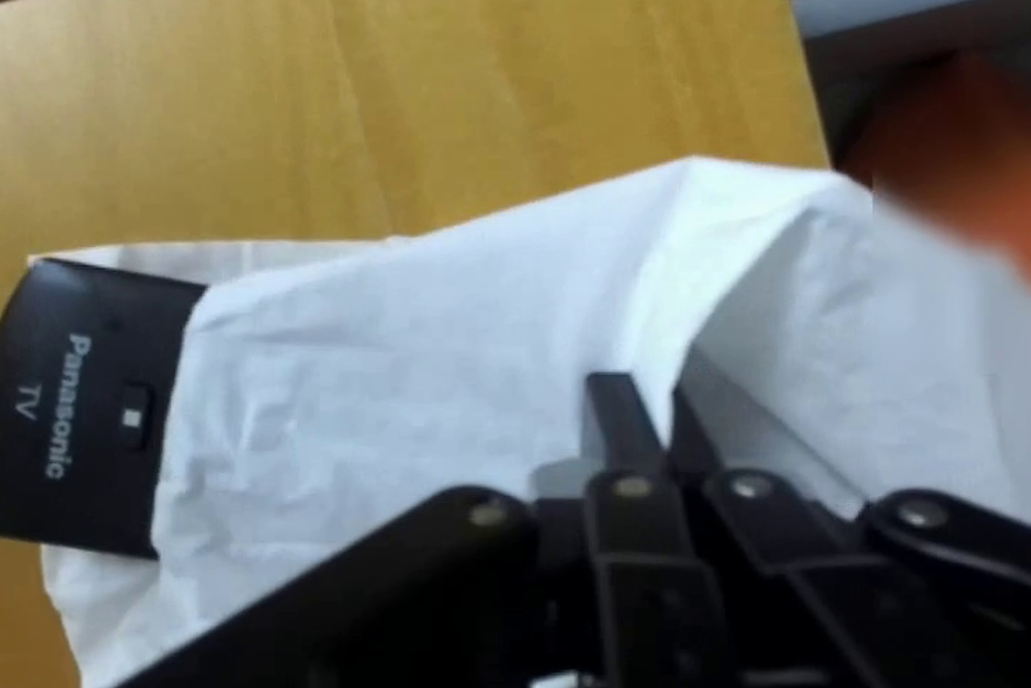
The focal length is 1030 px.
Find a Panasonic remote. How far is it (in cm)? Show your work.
Position in the image: (83, 412)
Opposite edges: (53, 545), (104, 269)
Apparent size = sqrt((104 - 53)^2 + (545 - 269)^2) = 281 px
Actual size ≈ 5.0 cm
Depth = focal length * actual size / apparent size = 1030 * 5.0 / 281 = 18.3 cm
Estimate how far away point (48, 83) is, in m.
0.200
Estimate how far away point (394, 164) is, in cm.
20.5
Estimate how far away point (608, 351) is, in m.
0.167
